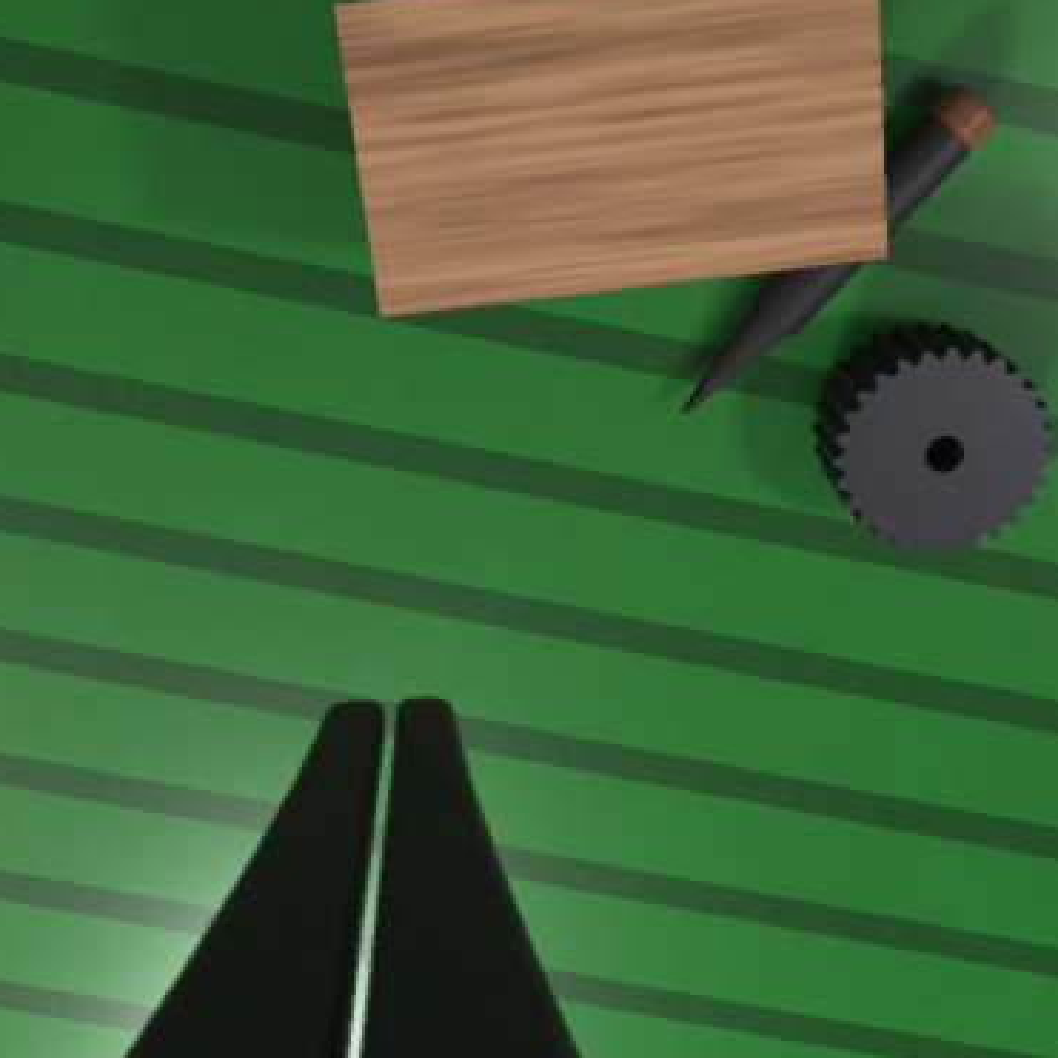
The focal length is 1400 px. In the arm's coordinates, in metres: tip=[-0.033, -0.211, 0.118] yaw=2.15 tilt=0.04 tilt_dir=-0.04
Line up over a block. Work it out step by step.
Block: pixel (620, 124)
Spot straight below the gripper: (458, 263)
Gap right in the picture: about 0.031 m
Gap up in the picture: about 0.035 m
Picture right, in the arm's axes = (cos(yaw), sin(yaw)) = (cos(2.15), sin(2.15)) = (-0.547, 0.837)
Picture up, in the arm's axes = (-sin(yaw), cos(yaw)) = (-0.837, -0.547)
Move = gap right * picture right + gap up * picture up = 0.031 * (-0.547, 0.837) + 0.035 * (-0.837, -0.547) = (-0.046, 0.007) m
Goal = tip + move = (-0.033, -0.211) + (-0.046, 0.007) = (-0.079, -0.204) m
Distance to move = sqrt((-0.046)^2 + 0.007^2) = 0.047 m
Lined up already (within 0.02 m)? 0.047 >= 0.02, so no
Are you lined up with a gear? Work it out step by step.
Gear: pixel (919, 406)
Spot straight below the gripper: (458, 263)
Gap right in the picture: about 0.094 m
Gap up in the picture: about -0.029 m
Picture right, in the arm's axes = (cos(yaw), sin(yaw)) = (cos(2.15), sin(2.15)) = (-0.547, 0.837)
Picture up, in the arm's axes = (-sin(yaw), cos(yaw)) = (-0.837, -0.547)
Move = gap right * picture right + gap up * picture up = 0.094 * (-0.547, 0.837) + (-0.029) * (-0.837, -0.547) = (-0.027, 0.095) m
Goal = tip + move = (-0.033, -0.211) + (-0.027, 0.095) = (-0.060, -0.116) m
Distance to move = sqrt((-0.027)^2 + 0.095^2) = 0.099 m
Lined up (within 0.02 m)? 0.099 >= 0.02, so no
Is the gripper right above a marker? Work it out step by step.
Marker: pixel (819, 286)
Spot straight below the gripper: (458, 263)
Gap right in the picture: about 0.075 m
Gap up in the picture: about -0.006 m
Picture right, in the arm's axes = (cos(yaw), sin(yaw)) = (cos(2.15), sin(2.15)) = (-0.547, 0.837)
Picture up, in the arm's axes = (-sin(yaw), cos(yaw)) = (-0.837, -0.547)
Move = gap right * picture right + gap up * picture up = 0.075 * (-0.547, 0.837) + (-0.006) * (-0.837, -0.547) = (-0.036, 0.066) m
Goal = tip + move = (-0.033, -0.211) + (-0.036, 0.066) = (-0.069, -0.145) m
Distance to move = sqrt((-0.036)^2 + 0.066^2) = 0.075 m
Lined up (within 0.02 m)? 0.075 >= 0.02, so no
